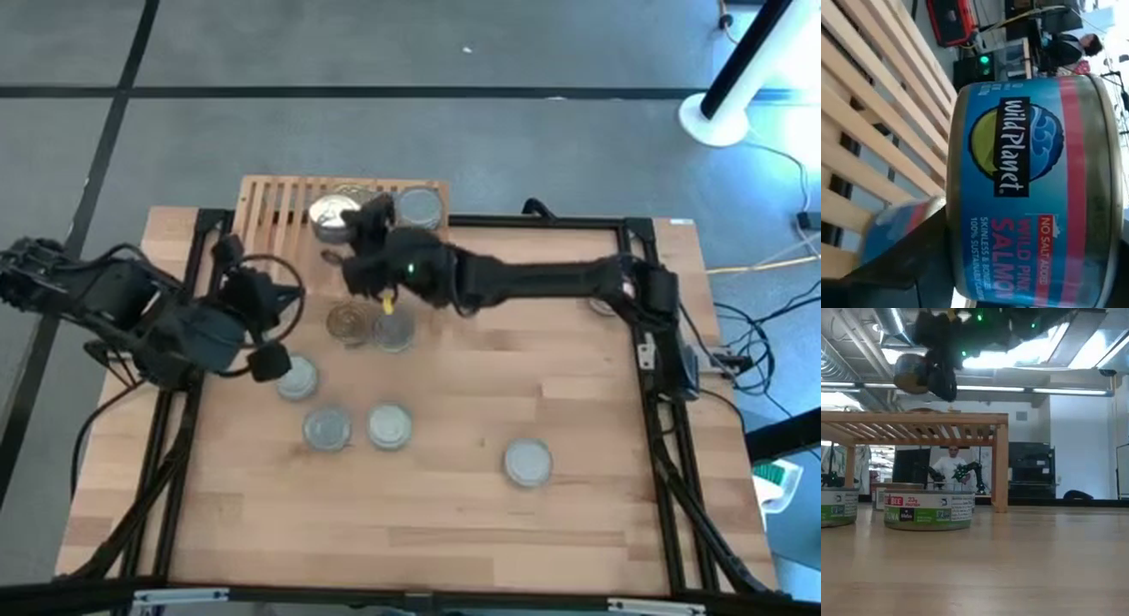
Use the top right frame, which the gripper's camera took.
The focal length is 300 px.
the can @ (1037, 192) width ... 2 inches.
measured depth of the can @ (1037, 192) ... 3 inches.
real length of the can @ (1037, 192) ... 3 inches.
